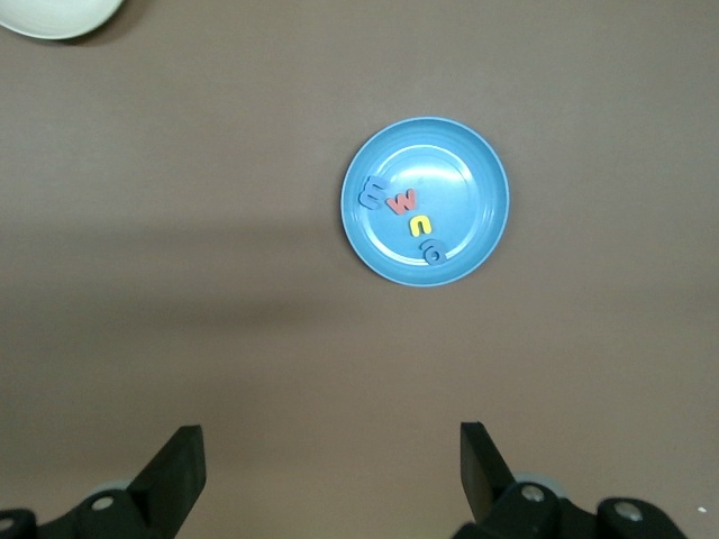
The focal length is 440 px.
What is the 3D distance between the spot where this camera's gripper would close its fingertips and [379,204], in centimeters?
39.1

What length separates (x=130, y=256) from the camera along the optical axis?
0.540 meters

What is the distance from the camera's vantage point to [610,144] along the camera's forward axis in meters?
0.521

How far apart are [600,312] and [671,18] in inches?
13.91

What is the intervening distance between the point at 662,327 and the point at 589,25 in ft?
1.280

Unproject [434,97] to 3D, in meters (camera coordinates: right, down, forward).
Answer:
(0.085, -0.204, 0.507)

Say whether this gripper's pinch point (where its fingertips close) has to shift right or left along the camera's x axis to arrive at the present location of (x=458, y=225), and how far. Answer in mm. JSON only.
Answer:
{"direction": "right", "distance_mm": 130}

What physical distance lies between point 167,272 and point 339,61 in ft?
1.084

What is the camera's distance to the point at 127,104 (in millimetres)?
503

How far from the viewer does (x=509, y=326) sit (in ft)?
1.860

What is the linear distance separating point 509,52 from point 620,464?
22.68 inches

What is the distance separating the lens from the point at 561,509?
0.100 metres

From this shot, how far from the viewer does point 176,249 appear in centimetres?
53.9

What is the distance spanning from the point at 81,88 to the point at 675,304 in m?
0.782

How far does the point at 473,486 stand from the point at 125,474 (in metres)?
0.636

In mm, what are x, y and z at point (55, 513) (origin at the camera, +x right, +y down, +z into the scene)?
(-436, 345, 614)

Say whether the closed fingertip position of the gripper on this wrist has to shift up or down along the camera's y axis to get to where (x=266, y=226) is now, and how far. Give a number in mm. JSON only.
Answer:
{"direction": "up", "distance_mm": 115}

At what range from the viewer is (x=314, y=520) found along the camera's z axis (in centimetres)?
62.5

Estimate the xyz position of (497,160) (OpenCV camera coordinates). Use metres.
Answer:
(0.156, -0.129, 0.502)

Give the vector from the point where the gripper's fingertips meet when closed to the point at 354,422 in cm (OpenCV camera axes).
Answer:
(0.1, 14.7, 42.9)

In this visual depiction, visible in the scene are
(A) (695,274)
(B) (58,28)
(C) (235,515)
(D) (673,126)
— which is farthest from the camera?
(C) (235,515)

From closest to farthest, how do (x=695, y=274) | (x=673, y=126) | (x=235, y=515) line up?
1. (x=673, y=126)
2. (x=695, y=274)
3. (x=235, y=515)

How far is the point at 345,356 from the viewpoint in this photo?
57.2 cm

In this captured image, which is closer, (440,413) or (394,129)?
(394,129)

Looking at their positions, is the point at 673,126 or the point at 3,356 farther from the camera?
the point at 3,356

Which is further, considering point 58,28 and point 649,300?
point 649,300

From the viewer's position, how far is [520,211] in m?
0.536
